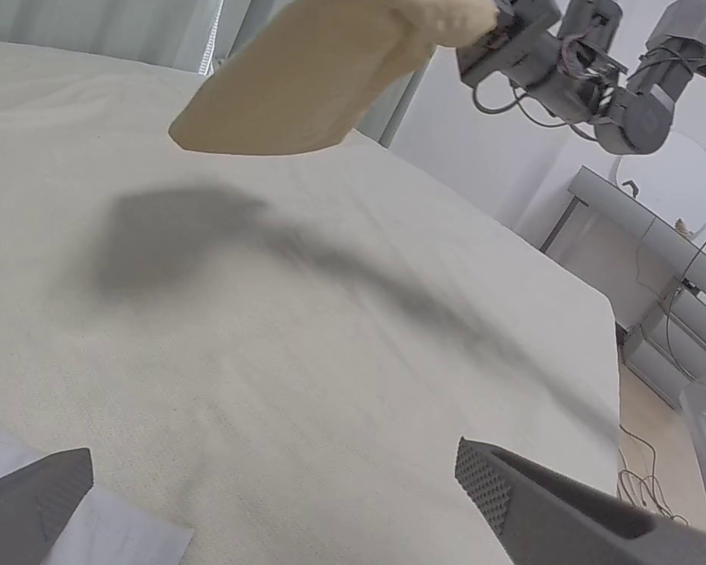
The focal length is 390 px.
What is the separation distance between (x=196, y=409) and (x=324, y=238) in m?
0.317

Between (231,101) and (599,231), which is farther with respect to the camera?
(599,231)

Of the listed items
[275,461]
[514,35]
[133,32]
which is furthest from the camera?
[133,32]

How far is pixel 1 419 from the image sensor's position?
0.478 ft

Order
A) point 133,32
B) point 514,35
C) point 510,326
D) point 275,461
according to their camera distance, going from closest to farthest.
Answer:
point 275,461 → point 514,35 → point 510,326 → point 133,32

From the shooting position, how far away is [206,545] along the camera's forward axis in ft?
0.537

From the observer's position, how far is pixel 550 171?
2.290 m

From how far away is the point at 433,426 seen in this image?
12.71 inches

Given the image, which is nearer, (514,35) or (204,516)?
(204,516)

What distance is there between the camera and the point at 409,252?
603 mm

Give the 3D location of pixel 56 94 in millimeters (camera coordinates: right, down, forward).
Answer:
(-484, -317, 486)

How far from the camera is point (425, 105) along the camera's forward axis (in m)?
2.183

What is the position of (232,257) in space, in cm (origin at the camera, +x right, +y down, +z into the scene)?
(-11.7, -2.4, 37.0)

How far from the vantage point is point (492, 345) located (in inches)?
19.51

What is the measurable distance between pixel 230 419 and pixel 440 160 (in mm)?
2289

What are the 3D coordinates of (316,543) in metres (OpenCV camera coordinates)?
(-0.014, 0.144, 0.195)

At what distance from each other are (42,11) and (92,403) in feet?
3.808

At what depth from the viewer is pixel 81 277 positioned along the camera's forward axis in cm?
24.8

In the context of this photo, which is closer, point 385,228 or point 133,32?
point 385,228

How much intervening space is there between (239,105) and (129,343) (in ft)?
0.595

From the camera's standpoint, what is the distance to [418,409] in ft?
1.086

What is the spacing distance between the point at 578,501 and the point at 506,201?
8.239ft

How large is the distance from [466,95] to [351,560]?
236.1 centimetres
